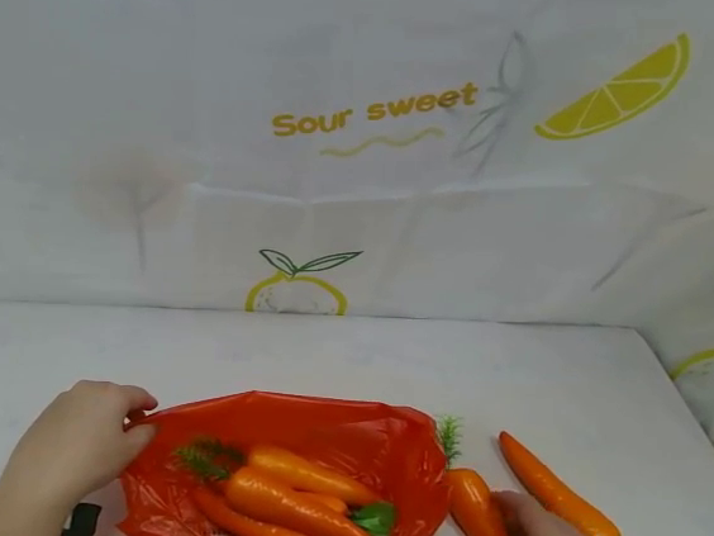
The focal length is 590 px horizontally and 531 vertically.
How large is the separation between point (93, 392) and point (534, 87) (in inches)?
18.50

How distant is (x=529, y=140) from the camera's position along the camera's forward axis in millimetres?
602

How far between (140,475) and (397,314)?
1.346ft

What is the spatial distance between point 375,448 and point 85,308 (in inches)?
16.58

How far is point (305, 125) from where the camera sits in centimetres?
51.9

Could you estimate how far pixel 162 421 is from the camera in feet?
1.736

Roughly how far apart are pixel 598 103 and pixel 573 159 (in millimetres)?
65

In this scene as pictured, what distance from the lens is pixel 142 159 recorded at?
538mm

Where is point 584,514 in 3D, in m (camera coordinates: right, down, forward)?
(0.213, 0.266, 0.640)

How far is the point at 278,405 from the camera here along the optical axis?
56.6 centimetres

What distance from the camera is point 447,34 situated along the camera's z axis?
0.474m

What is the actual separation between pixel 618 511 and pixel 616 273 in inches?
11.32

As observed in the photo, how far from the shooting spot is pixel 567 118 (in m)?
0.598

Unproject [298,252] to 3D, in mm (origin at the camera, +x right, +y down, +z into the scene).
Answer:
(-66, -20, 674)

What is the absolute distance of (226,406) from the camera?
0.549 m

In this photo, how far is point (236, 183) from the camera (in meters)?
0.570

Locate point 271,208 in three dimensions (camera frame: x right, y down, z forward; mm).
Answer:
(-88, -68, 609)

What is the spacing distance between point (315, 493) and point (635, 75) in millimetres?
501
